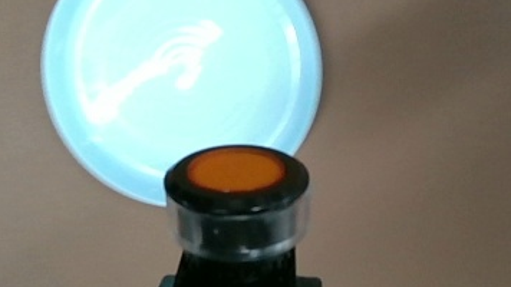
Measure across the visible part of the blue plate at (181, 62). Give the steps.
Actual span ≈ 18.5 cm
Edge pixels: (48, 109), (306, 9)
Apparent span = √((306 − 48)² + (109 − 9)²) = 277 px
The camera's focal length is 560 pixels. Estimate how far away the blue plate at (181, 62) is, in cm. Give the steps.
Depth = focal length × actual span ÷ apparent span = 560 × 18.5 ÷ 277 = 37.4 cm
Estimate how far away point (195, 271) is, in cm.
13.0
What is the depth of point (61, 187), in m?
0.405
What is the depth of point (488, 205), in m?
0.400
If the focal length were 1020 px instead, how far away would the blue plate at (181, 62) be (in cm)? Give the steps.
Depth = focal length × actual span ÷ apparent span = 1020 × 18.5 ÷ 277 = 68.1 cm
